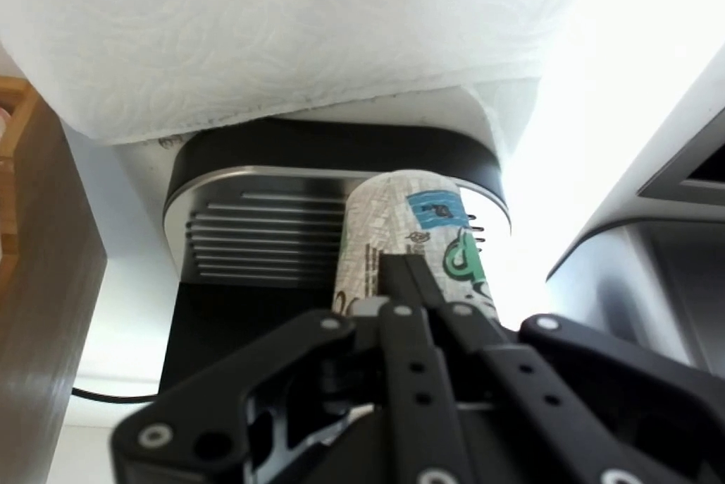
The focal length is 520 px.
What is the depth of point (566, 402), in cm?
8.8
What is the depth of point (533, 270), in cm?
39.6
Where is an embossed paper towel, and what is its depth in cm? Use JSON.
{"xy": [153, 56], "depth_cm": 23.3}
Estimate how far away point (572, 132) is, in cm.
27.7
